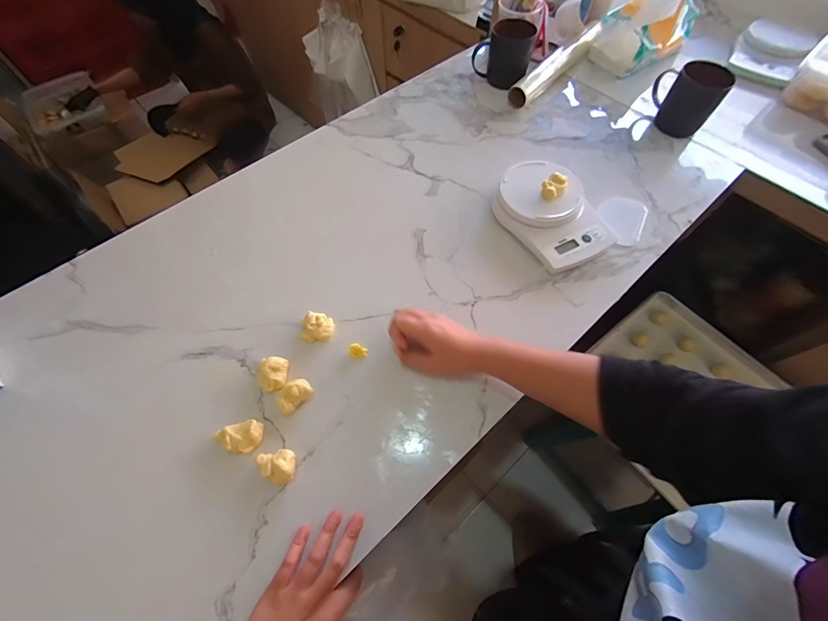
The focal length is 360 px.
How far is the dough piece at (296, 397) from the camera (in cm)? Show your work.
Opposite edges: (278, 409), (308, 381)
Physical size: about 5.0 cm
Apparent size = sqrt((308 - 278)^2 + (409 - 381)^2) = 41 px
Depth = focal length * physical size / apparent size = 360 * 5.0 / 41 = 43.9 cm
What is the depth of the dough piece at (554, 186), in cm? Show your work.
Opposite edges: (542, 197), (566, 175)
Physical size: about 4.9 cm
Apparent size = sqrt((566 - 542)^2 + (197 - 175)^2) = 33 px
Depth = focal length * physical size / apparent size = 360 * 4.9 / 33 = 53.5 cm
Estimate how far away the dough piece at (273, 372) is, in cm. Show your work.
Opposite edges: (272, 356), (272, 392)
Physical size: about 4.7 cm
Apparent size = 392 - 356 = 36 px
Depth = focal length * physical size / apparent size = 360 * 4.7 / 36 = 47.0 cm
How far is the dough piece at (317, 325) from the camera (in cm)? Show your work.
Opposite edges: (301, 327), (335, 327)
Physical size: about 4.6 cm
Apparent size = 335 - 301 = 34 px
Depth = focal length * physical size / apparent size = 360 * 4.6 / 34 = 48.7 cm
